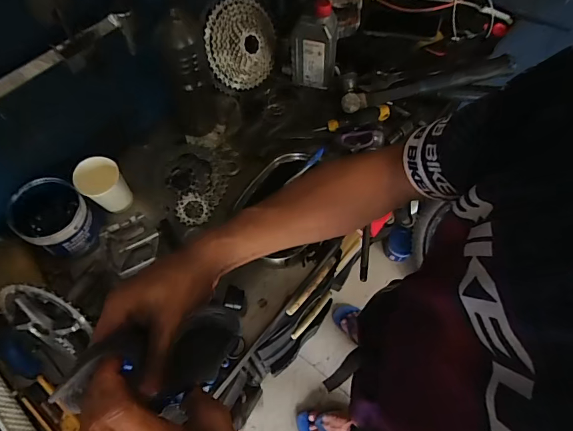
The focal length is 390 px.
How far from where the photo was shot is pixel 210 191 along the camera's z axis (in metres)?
0.703

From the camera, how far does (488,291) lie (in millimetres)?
271

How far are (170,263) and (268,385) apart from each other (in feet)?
3.672

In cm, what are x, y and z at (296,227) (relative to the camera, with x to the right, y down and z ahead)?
(1.0, 1.2, 41.2)

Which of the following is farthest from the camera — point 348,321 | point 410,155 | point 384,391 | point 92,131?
point 348,321

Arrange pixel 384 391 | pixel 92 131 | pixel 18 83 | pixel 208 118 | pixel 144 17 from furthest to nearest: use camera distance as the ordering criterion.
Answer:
pixel 208 118, pixel 92 131, pixel 144 17, pixel 18 83, pixel 384 391

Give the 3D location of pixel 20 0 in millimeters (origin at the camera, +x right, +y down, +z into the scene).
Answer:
(-313, -253, 469)

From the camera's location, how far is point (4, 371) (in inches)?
22.81

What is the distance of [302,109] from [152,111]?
29.2cm

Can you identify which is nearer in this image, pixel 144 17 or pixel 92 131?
pixel 144 17

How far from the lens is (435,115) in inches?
30.65

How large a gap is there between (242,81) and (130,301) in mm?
575

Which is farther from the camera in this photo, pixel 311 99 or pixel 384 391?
pixel 311 99

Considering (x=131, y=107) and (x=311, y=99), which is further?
(x=311, y=99)

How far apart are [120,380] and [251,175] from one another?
1.641ft

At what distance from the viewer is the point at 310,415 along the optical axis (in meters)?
1.294

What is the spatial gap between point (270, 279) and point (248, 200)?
15.0 cm

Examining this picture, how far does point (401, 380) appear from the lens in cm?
40.9

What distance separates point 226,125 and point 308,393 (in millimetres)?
978

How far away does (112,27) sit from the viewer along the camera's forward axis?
0.564m

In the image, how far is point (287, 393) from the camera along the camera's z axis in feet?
4.397

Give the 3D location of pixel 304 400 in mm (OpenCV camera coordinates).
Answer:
(62, 621, 1326)

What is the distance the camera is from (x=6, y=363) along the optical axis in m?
0.588
